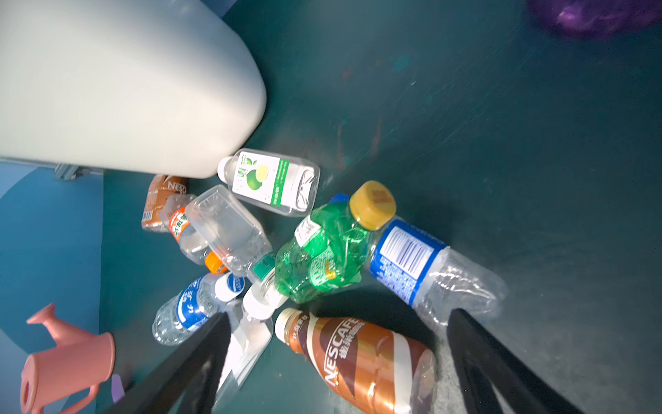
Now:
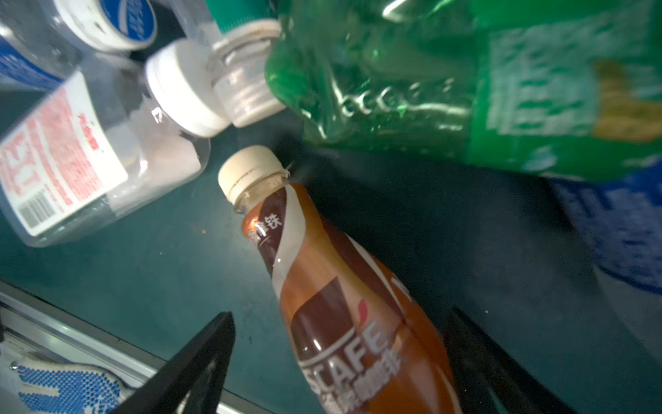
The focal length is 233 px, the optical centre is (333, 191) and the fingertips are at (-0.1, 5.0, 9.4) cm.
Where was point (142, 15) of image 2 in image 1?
[240, 281]
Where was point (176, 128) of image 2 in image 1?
[257, 320]
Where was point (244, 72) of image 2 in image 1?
[271, 288]
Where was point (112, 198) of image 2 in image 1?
[235, 369]
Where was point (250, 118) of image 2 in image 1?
[280, 303]
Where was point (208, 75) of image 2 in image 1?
[262, 293]
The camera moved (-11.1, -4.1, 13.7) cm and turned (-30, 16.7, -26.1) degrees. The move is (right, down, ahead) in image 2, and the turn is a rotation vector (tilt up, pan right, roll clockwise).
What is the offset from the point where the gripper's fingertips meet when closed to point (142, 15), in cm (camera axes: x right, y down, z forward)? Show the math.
Same point in image 1: (240, 281)
Lens distortion: small, but non-square pixels can throw off triangulation
Estimated depth ≈ 10.9 cm
Right of the camera ≈ -9.0 cm
Down from the camera ≈ -7.7 cm
Offset = (right, down, depth) − fingertips = (-9.0, -7.7, 10.9) − (-0.1, 5.0, 9.4) = (-8.9, -12.7, 1.5) cm
Between the fingers? no
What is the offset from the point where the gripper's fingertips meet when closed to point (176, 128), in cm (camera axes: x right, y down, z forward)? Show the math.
Same point in image 1: (257, 320)
Lens distortion: small, but non-square pixels can throw off triangulation
Estimated depth ≈ 11.9 cm
Right of the camera ≈ -8.1 cm
Down from the camera ≈ -3.0 cm
Offset = (right, down, depth) − fingertips = (-8.1, -3.0, 11.9) − (-0.1, 5.0, 9.4) = (-8.0, -8.0, 2.5) cm
Between the fingers? no
